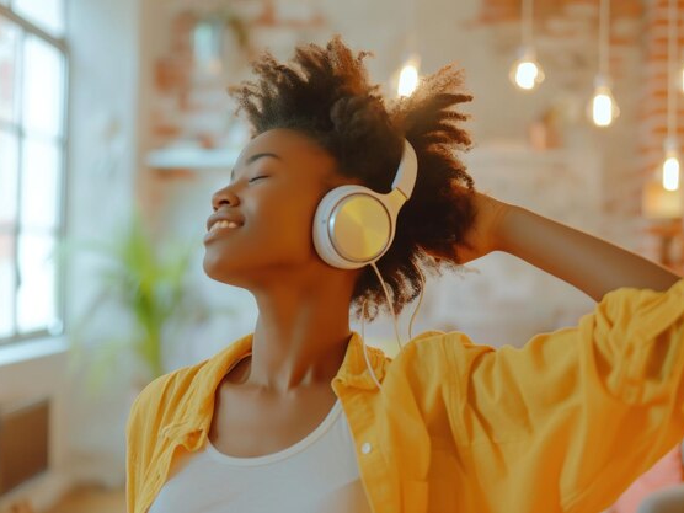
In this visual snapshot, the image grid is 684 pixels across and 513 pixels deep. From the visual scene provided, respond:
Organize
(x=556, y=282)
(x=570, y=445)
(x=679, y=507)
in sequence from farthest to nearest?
1. (x=556, y=282)
2. (x=679, y=507)
3. (x=570, y=445)

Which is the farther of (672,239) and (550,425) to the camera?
(672,239)

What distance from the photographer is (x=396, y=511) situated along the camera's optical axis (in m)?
0.87

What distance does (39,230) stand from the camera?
4217mm

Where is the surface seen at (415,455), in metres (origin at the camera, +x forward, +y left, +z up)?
(0.89, -0.07, -0.20)

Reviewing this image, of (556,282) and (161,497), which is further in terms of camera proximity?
(556,282)

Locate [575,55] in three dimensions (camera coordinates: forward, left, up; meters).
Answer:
(4.77, -1.27, 1.09)

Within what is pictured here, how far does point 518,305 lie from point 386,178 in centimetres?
383

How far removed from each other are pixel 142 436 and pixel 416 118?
50cm

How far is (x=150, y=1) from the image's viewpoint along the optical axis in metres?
4.73

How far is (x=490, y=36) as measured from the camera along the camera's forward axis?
4.78m

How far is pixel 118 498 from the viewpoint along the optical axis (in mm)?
4187

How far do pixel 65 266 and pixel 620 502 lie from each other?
118 inches

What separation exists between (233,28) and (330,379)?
397cm

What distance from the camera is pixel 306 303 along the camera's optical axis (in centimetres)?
101

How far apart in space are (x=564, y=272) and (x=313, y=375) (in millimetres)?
310

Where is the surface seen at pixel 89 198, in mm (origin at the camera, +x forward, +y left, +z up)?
(4448, 1285, 294)

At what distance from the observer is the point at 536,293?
4.72 m

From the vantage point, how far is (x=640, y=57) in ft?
15.5

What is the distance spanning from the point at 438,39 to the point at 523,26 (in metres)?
0.46

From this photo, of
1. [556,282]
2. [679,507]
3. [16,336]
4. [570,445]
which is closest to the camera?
[570,445]

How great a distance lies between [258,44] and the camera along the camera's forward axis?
4.84 metres

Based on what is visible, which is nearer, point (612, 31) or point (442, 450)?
point (442, 450)
